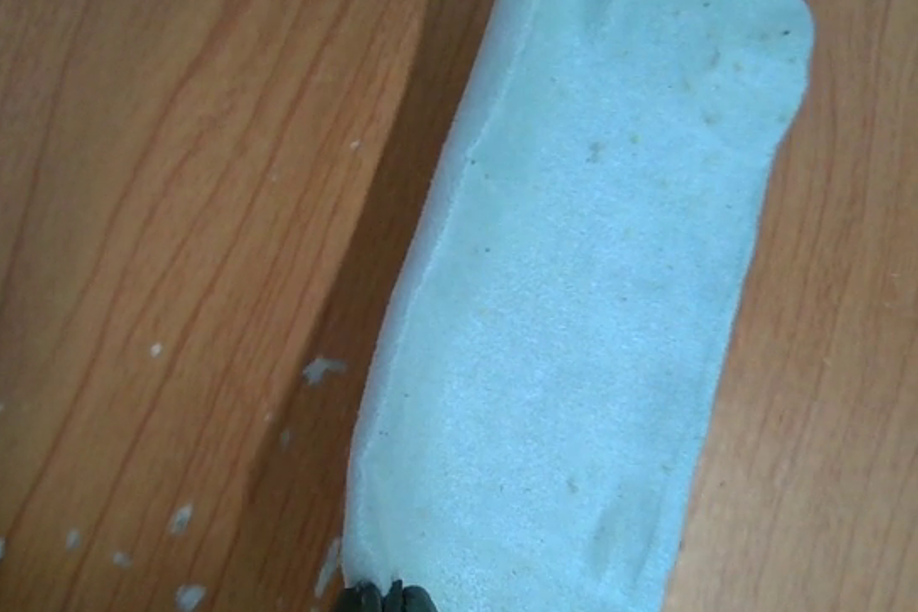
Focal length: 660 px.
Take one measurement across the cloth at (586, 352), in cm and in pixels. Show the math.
Real size ≈ 6.1 cm
Opposite edges: (393, 299), (715, 389)
Size in pixels = √((715 − 393)² + (389 − 299)²) = 334 px
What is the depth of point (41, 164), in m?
0.12
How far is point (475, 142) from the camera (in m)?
0.11
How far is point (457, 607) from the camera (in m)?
0.10
